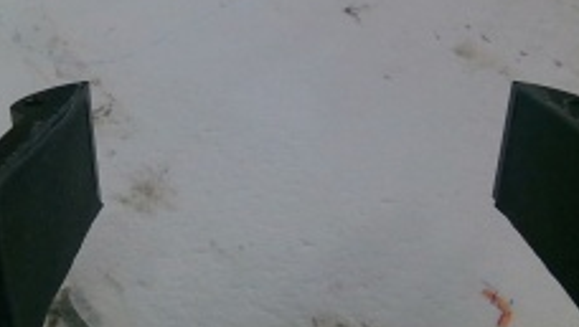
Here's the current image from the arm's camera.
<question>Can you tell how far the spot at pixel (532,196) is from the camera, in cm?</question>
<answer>About 10.0 cm.</answer>
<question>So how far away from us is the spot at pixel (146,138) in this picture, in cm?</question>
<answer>I'd say 18.8 cm.</answer>
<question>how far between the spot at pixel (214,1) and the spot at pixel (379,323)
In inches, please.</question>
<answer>My estimate is 6.3 in.</answer>
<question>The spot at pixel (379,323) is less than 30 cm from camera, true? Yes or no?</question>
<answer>yes</answer>
